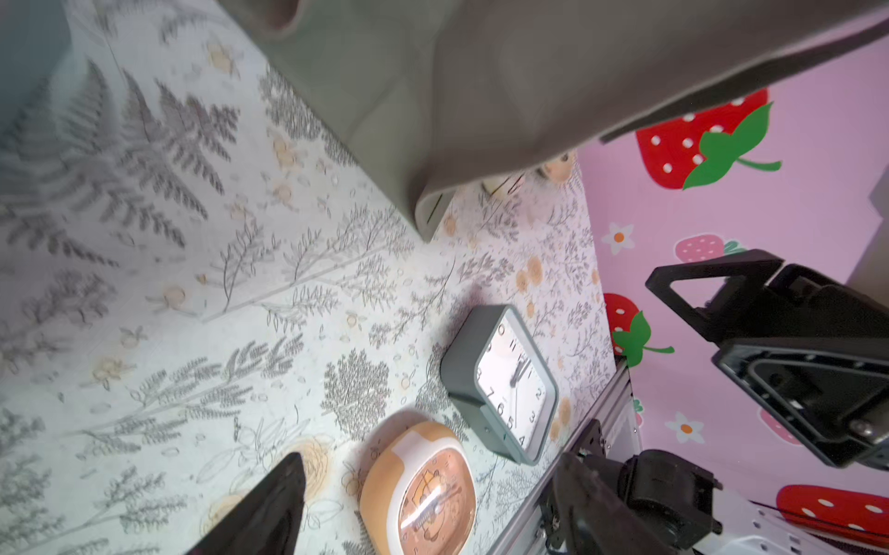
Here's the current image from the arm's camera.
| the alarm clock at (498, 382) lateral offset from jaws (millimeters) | right 62 |
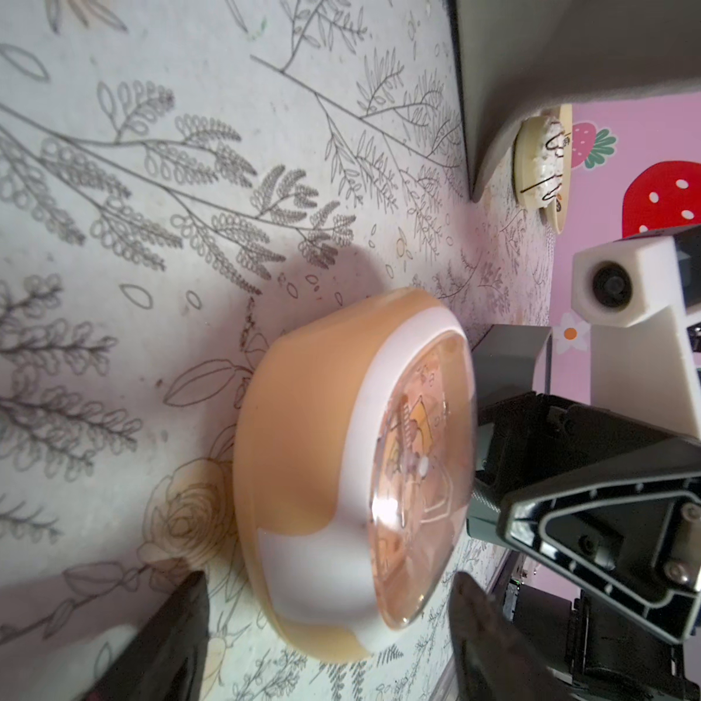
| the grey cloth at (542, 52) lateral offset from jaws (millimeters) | right 106 |
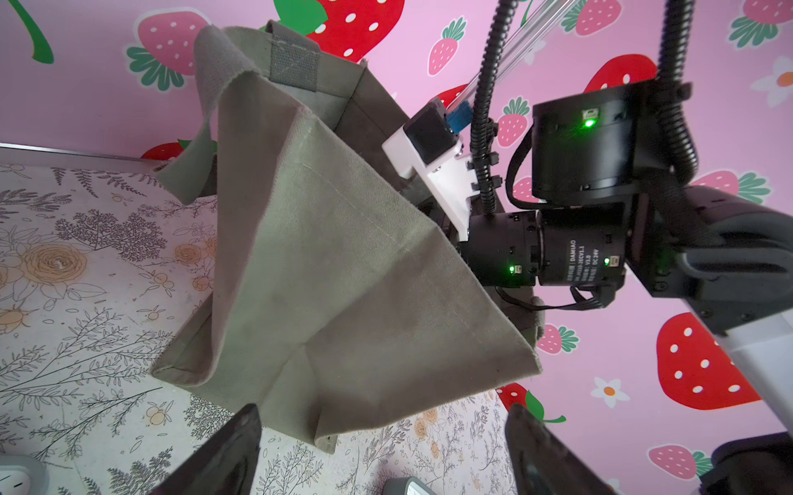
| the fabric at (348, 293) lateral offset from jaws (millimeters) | left 30 |
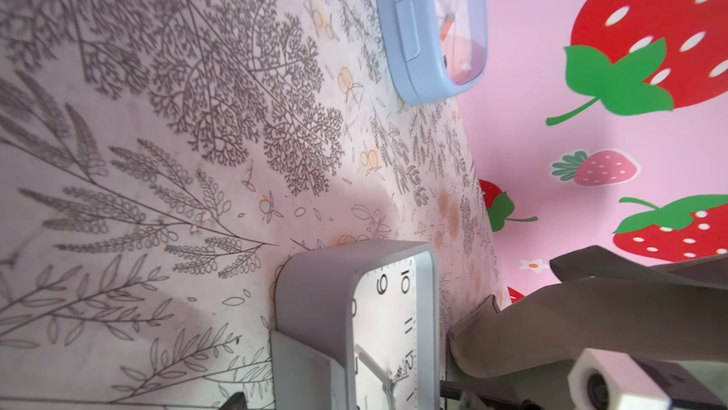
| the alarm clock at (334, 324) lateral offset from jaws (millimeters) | left 8 |
